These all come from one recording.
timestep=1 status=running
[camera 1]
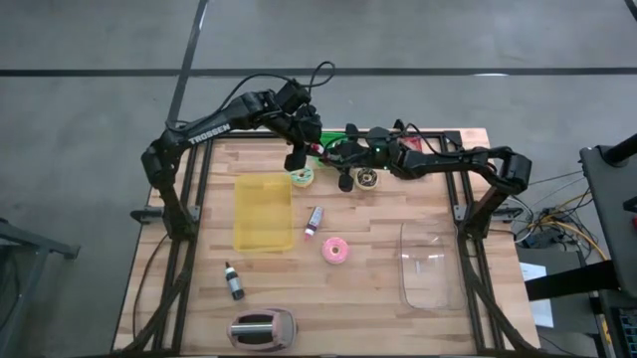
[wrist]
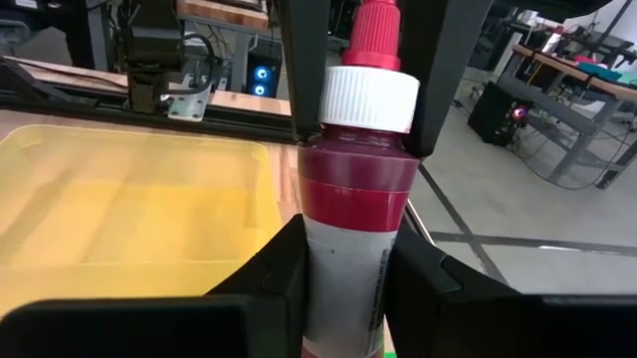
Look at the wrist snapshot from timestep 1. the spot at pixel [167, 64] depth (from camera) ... 0.445 m
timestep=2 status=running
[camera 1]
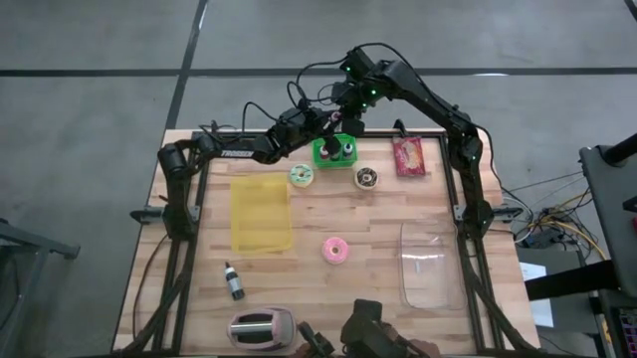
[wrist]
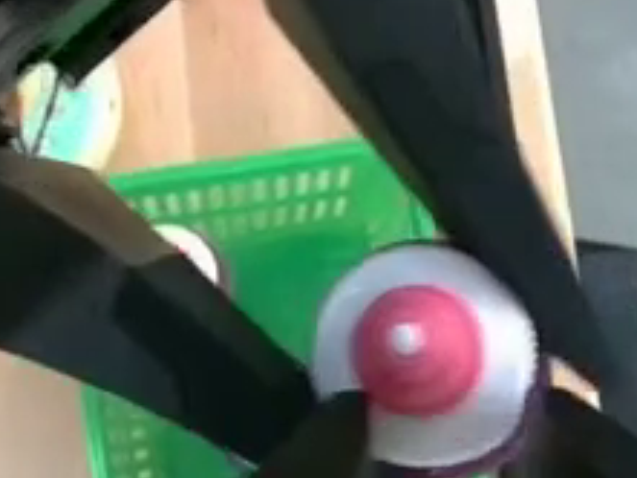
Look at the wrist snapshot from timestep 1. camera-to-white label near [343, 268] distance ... 0.079 m
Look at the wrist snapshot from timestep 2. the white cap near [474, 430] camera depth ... 0.102 m
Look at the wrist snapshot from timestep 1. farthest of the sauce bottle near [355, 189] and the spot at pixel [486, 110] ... The spot at pixel [486, 110]
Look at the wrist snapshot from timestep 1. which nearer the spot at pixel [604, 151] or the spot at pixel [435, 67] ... The spot at pixel [435, 67]
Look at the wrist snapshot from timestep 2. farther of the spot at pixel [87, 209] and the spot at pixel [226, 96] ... The spot at pixel [226, 96]
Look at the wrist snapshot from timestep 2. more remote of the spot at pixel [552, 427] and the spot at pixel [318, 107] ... The spot at pixel [318, 107]
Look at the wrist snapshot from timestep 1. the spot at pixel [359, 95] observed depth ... 0.073 m
